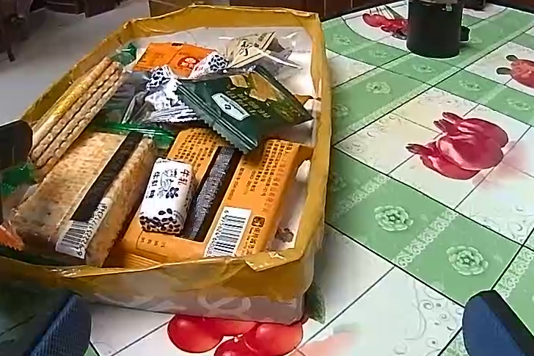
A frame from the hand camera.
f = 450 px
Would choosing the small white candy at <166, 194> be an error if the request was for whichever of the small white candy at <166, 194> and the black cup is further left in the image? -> no
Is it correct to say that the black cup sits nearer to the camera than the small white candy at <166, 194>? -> no
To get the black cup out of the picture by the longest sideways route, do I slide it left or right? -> left
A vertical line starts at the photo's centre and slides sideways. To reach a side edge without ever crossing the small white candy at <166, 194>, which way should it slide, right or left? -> right
